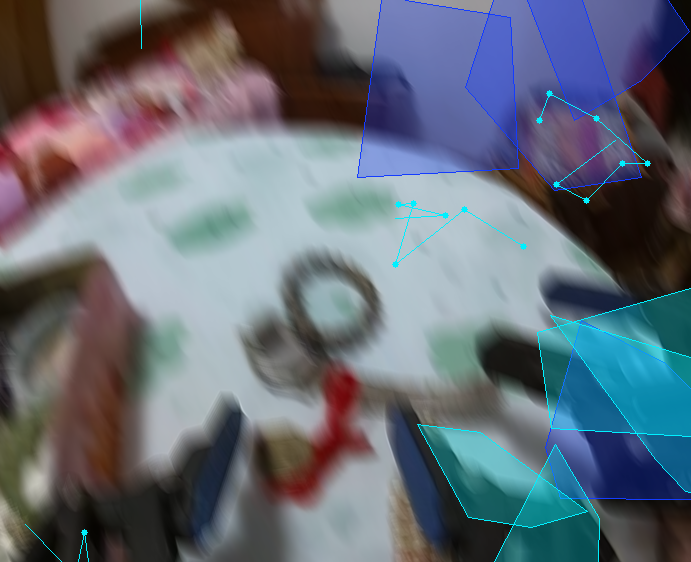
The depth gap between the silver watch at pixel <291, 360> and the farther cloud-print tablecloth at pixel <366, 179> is 136 mm.
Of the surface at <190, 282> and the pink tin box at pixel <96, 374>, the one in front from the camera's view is the pink tin box at pixel <96, 374>.
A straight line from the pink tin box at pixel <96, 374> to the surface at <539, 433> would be 199 mm long.
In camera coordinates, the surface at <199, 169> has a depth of 293 mm.
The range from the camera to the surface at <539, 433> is 123 mm.
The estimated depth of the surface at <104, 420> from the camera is 102 mm.
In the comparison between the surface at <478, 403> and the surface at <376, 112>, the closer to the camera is the surface at <478, 403>.
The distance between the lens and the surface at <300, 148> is 326 mm.
